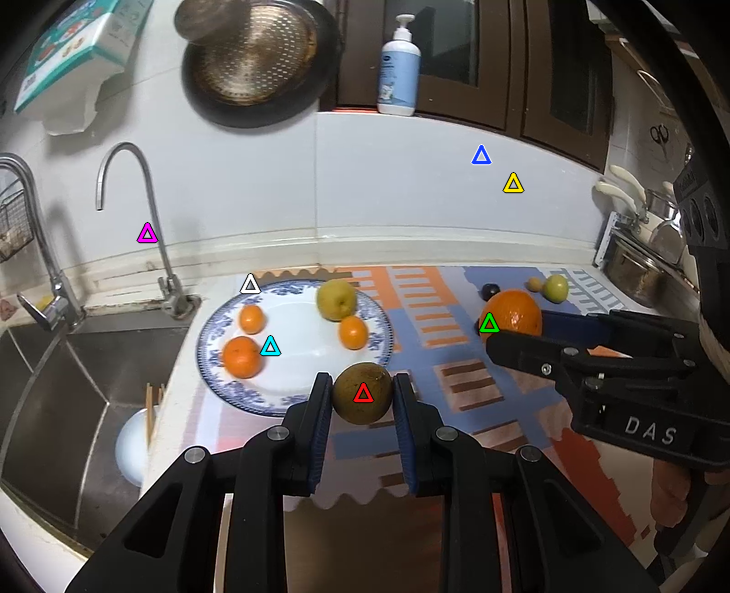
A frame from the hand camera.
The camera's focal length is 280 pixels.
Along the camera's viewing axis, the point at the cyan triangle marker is 30 cm out.
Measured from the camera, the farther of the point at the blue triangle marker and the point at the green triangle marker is the point at the blue triangle marker.
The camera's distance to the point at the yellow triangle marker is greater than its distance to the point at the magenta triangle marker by 7 cm.
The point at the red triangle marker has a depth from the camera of 10 cm.
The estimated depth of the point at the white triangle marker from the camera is 40 cm.
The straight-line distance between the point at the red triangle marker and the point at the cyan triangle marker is 22 cm.
